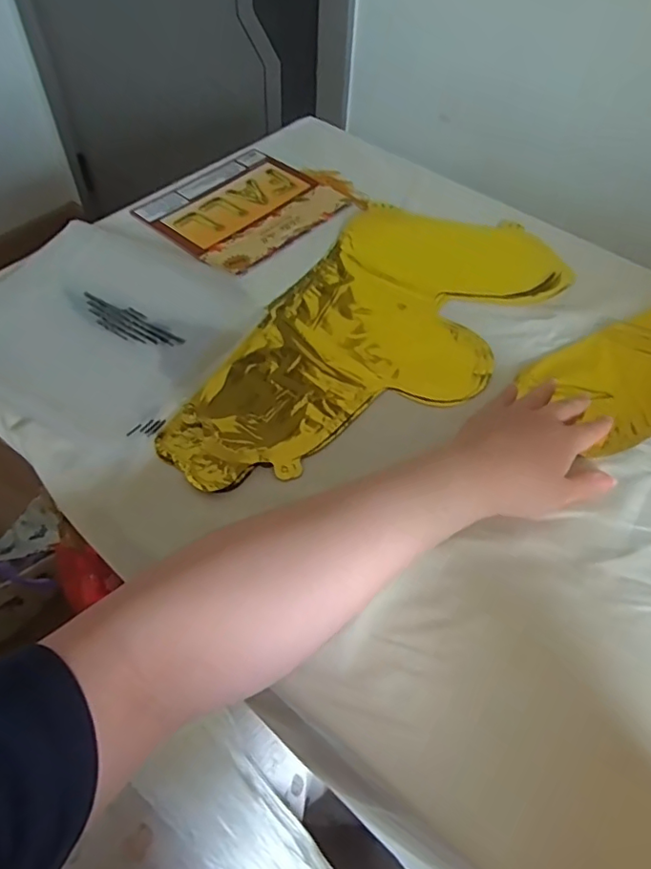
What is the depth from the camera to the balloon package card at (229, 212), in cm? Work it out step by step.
Edge pixels: (135, 214), (349, 201)
True span across the line of sight ≈ 24.6 cm
Span in the image = √((349 − 135)² + (214 − 201)²) = 214 px
Focal length ≈ 560 px
Distance from the camera = focal length × true span / span in the image = 560 × 24.6 / 214 = 64.4 cm
